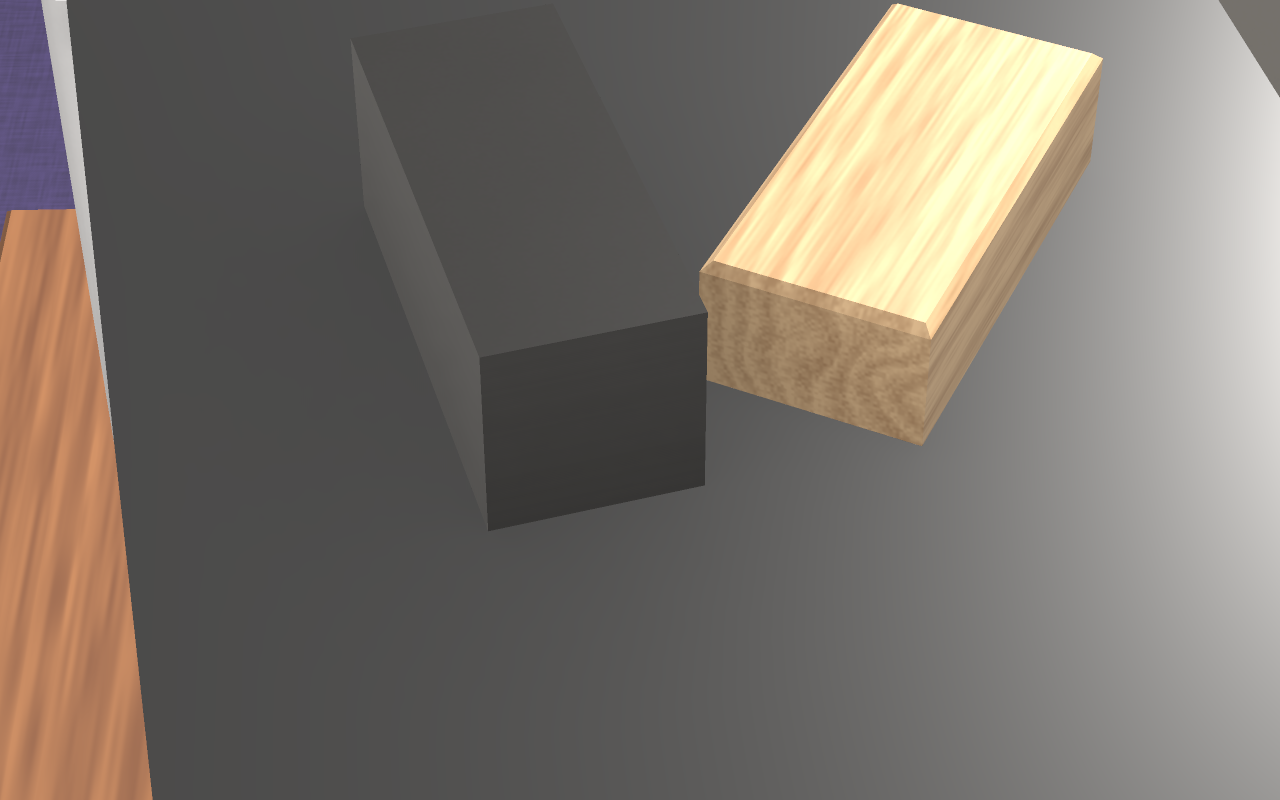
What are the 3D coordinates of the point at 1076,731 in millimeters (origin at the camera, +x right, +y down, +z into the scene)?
(56, 42, 376)

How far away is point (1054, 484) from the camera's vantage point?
16.14 inches

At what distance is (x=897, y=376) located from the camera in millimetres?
408

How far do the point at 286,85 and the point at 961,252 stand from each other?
0.420ft

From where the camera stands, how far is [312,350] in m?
0.432

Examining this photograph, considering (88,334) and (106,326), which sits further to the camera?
(88,334)

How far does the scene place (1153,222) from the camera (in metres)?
0.454

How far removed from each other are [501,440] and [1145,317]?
10.5 centimetres

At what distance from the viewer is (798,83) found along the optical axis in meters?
0.482

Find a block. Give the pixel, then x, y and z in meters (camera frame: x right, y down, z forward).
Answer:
(900, 222), at (0.037, -0.025, 0.418)

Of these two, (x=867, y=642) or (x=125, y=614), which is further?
(x=125, y=614)

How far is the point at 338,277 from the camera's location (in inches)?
17.50

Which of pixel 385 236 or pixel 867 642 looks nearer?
pixel 867 642

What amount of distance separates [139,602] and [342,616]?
0.028 m

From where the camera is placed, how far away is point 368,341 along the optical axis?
0.433 metres

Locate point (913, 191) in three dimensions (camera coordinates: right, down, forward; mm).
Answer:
(39, -30, 423)

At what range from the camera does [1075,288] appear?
1.451ft

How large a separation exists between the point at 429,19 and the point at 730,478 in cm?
12.3
